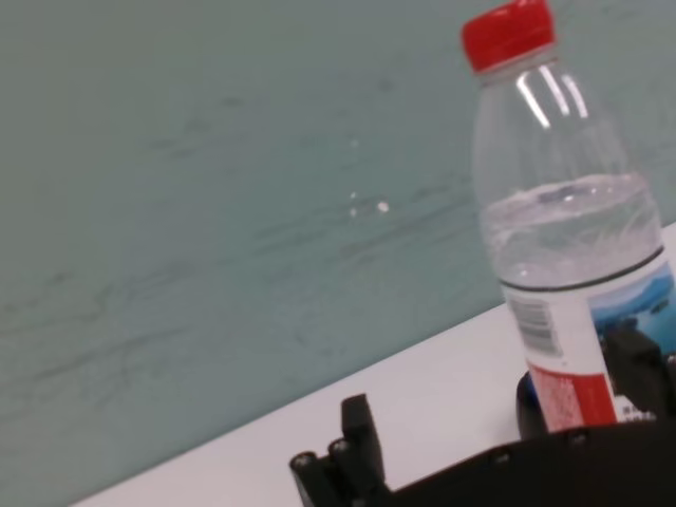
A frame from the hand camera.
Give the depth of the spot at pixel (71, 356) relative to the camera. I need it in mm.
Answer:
About 462 millimetres from the camera.
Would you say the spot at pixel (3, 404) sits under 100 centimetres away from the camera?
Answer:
Yes
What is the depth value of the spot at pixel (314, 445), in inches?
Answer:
About 18 inches from the camera.
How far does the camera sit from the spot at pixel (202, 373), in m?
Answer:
It's 0.50 metres away.
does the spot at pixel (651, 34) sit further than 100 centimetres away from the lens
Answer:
No
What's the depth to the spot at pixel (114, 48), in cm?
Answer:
Looks like 44 centimetres.
